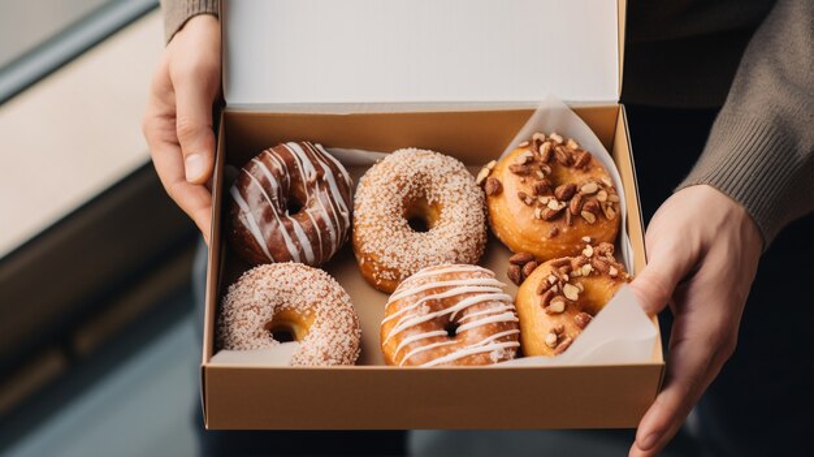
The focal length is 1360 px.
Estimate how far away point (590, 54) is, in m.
0.81
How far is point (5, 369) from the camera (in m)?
0.94
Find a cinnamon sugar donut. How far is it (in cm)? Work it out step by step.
Position in the image: (421, 202)
Edge pixels: (356, 259), (471, 176)
Size in the image = √((471 − 356)² + (259 − 176)²) = 142 px
True size ≈ 8.5 cm
Distance = focal length × true size / size in the image = 1360 × 8.5 / 142 = 81.4 cm
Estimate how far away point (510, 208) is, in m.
0.81
